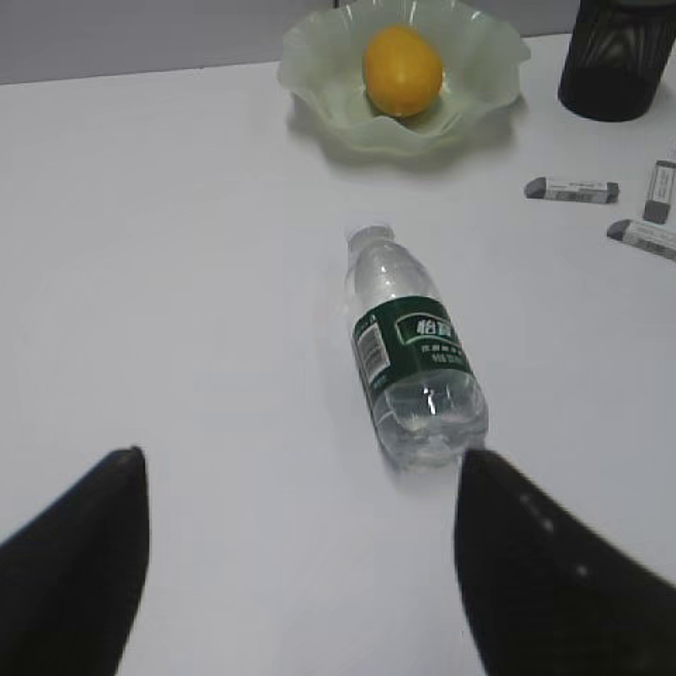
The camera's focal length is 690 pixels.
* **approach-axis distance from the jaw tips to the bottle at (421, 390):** 8.9 in
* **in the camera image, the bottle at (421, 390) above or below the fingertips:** above
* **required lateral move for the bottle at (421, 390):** right
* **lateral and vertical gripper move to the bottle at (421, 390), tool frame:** 2.7 in right / 3.7 in down
